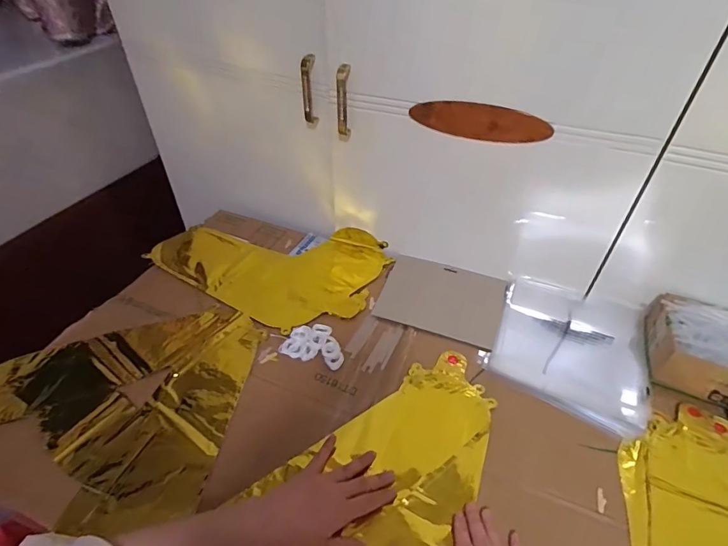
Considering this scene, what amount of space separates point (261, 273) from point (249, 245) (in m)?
0.09

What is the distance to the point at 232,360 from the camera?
24.51 inches

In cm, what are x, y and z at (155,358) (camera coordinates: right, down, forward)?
(-30.8, 12.6, 62.4)

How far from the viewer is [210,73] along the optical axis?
94.1 centimetres

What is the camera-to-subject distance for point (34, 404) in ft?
1.88

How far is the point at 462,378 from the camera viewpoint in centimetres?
60.6

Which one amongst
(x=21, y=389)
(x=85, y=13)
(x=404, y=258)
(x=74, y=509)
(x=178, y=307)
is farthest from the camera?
(x=85, y=13)

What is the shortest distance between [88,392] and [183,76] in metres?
0.67

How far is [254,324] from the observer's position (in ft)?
2.18

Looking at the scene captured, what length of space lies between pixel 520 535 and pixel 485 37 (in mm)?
641

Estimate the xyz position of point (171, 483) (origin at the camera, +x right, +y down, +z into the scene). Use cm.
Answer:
(-22.4, 24.6, 49.5)

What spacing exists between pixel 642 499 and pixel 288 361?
0.47 metres

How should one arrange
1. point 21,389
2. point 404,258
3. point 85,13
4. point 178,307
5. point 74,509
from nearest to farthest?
point 74,509, point 21,389, point 178,307, point 404,258, point 85,13

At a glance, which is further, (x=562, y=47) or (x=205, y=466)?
(x=562, y=47)

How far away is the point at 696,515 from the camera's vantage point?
0.48 meters

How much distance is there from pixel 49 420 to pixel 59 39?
811 millimetres

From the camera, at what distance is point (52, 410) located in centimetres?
56.5

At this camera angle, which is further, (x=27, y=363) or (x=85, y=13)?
(x=85, y=13)

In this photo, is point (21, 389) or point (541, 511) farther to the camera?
point (21, 389)

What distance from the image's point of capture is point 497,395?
59.1cm

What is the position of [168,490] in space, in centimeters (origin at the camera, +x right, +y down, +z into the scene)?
(-22.6, 25.1, 48.9)

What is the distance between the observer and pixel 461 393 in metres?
0.59

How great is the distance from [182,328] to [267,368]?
16.8cm
